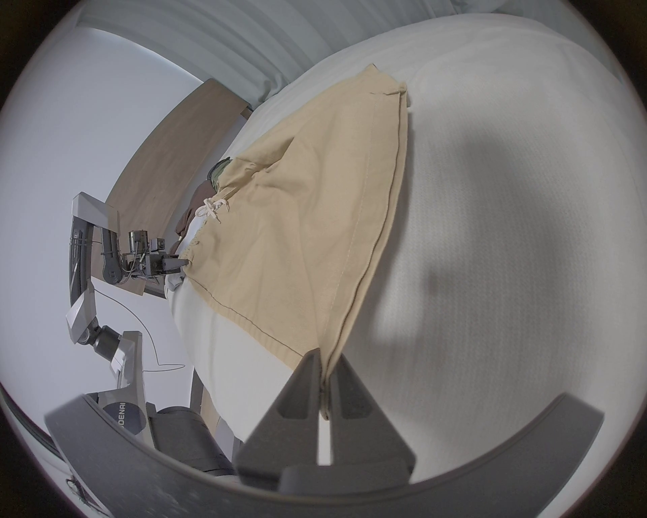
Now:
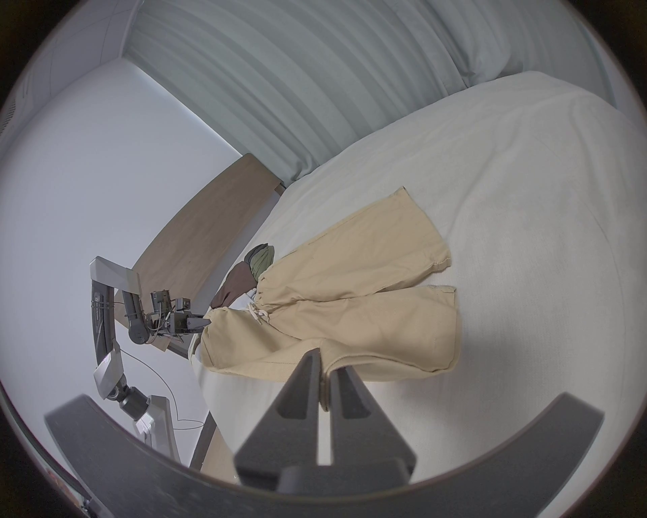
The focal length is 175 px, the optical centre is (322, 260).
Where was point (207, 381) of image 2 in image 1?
[177, 304]
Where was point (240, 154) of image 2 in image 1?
[201, 81]
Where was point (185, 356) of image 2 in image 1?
[162, 296]
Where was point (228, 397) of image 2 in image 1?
[189, 308]
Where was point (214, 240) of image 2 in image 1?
[178, 171]
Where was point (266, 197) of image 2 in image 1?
[231, 122]
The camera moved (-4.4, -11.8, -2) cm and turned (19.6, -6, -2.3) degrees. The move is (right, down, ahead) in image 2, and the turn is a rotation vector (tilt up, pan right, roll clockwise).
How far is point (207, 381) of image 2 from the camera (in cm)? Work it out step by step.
Match in image 1: (177, 304)
Lens distortion: too large to triangulate
Depth by eye: about 41.4 cm
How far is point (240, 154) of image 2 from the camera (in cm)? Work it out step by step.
Match in image 1: (201, 81)
Lens distortion: too large to triangulate
Depth by eye: about 127.8 cm
